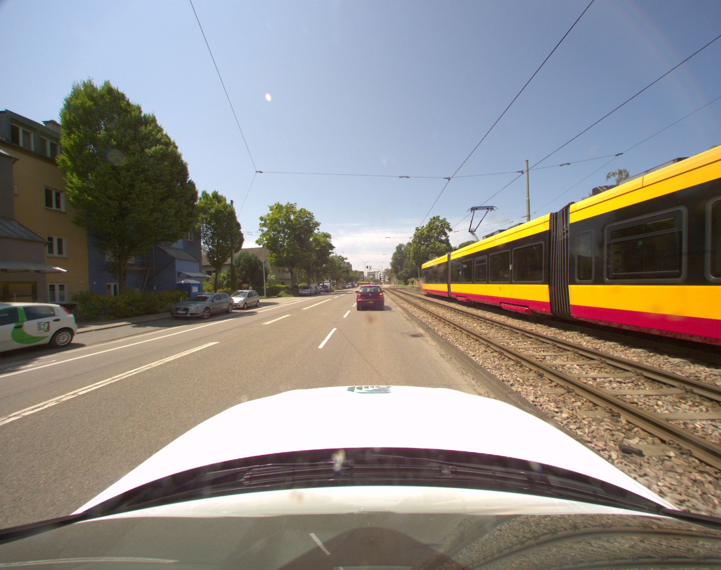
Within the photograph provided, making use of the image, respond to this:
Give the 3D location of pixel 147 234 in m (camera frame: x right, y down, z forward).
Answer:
(-13.52, -2.99, 16.70)

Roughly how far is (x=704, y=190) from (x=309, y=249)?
44045 mm

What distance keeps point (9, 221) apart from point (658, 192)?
2362 centimetres

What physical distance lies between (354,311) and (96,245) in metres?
16.2

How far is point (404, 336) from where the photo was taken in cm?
794

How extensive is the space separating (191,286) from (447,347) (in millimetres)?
21130

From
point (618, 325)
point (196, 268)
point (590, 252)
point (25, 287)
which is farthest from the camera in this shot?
point (196, 268)

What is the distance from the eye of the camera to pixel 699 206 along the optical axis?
14.0 ft

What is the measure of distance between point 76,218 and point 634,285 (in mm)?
26234

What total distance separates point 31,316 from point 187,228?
11410 millimetres

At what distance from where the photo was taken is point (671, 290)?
4.71m

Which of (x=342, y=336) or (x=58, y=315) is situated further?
(x=58, y=315)

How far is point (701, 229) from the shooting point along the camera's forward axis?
4.25m

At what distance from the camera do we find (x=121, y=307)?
592 inches

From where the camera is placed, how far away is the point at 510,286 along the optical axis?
1019cm

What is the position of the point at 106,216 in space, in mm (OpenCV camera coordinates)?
(-14435, -3677, 15019)

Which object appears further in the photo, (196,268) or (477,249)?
(196,268)

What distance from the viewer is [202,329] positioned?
10821 mm

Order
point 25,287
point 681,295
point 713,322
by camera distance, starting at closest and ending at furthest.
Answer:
point 713,322
point 681,295
point 25,287

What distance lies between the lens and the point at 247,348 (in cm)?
663

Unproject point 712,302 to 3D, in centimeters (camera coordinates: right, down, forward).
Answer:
(533, 29, 414)

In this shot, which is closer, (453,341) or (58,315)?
(453,341)

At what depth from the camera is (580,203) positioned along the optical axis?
6.87 metres
